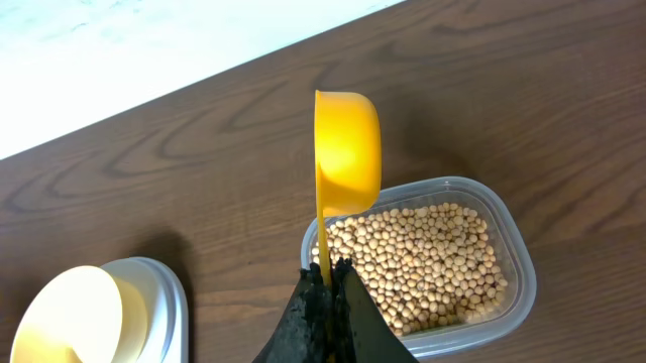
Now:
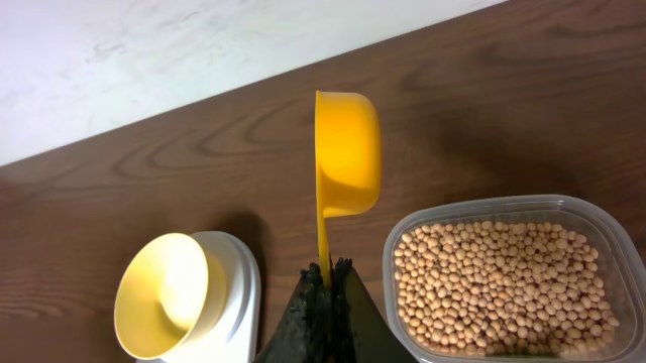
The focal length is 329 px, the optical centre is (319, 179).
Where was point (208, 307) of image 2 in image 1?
[125, 341]
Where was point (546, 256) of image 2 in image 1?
[447, 234]
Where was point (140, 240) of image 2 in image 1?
[41, 280]
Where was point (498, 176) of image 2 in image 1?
[405, 166]
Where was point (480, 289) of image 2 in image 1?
[394, 274]
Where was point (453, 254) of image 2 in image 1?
[367, 244]
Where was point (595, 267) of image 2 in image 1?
[486, 237]
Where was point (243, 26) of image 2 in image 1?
[141, 37]
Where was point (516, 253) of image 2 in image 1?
[422, 235]
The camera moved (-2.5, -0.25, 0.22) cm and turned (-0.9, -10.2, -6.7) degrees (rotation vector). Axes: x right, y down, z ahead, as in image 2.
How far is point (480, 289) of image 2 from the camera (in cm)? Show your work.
Same point in image 1: (394, 274)
Lens distortion: small
With the camera's turn undone = (394, 274) rotated by (0.9, 10.2, 6.7) degrees = (446, 286)
Parallax in x = 446 - 480 = -34 px
Pixels from centre = 446 - 319 = 127 px
Depth = (focal length · move right - pixels from centre · move ahead) / parallax = (329 · (-2.5) - 127 · 0.22) / (-34) = (-822.5 - 27.94) / (-34) = -850.44 / (-34) = 25.0 cm
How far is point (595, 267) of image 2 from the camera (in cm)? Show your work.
Same point in image 1: (486, 237)
Lens distortion: small
With the camera's turn undone = (486, 237) rotated by (0.9, 10.2, 6.7) degrees = (558, 263)
Parallax in x = 558 - 595 = -37 px
Pixels from centre = 558 - 319 = 239 px
Depth = (focal length · move right - pixels from centre · move ahead) / parallax = (329 · (-2.5) - 239 · 0.22) / (-37) = (-822.5 - 52.58) / (-37) = -875.08 / (-37) = 23.7 cm
